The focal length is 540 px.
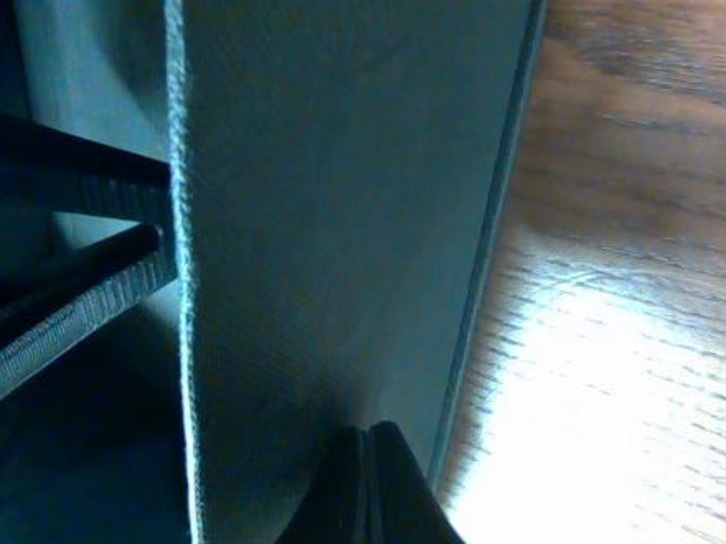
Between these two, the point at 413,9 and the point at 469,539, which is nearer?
the point at 413,9

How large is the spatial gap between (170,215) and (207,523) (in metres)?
0.066

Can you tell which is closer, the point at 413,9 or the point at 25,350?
the point at 413,9

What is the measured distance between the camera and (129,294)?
0.384 feet

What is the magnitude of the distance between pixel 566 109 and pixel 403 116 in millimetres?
40

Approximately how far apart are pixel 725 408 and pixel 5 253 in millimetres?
234

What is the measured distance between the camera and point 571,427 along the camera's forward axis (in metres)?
0.124

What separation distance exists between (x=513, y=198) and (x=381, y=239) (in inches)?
1.60

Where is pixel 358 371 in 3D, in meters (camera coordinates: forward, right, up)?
(0.094, -0.001, -0.018)

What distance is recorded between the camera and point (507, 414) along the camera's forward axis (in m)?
0.133

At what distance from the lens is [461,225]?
0.109 m

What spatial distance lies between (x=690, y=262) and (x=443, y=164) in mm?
50

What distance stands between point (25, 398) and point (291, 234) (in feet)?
0.609

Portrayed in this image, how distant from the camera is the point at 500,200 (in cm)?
11.4

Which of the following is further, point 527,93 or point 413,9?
point 527,93

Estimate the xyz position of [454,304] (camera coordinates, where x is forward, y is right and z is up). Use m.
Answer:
(0.120, 0.020, -0.007)

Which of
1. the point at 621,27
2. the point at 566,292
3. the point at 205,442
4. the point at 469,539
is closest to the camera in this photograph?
the point at 205,442

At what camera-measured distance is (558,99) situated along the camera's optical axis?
0.102 meters

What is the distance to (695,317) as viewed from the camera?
0.332 ft

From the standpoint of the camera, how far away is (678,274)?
10.1 cm

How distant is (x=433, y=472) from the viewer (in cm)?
14.7

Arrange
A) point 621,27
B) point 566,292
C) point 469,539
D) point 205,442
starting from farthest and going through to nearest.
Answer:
1. point 469,539
2. point 566,292
3. point 621,27
4. point 205,442

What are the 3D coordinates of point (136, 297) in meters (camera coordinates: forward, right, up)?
(0.119, -0.050, -0.006)
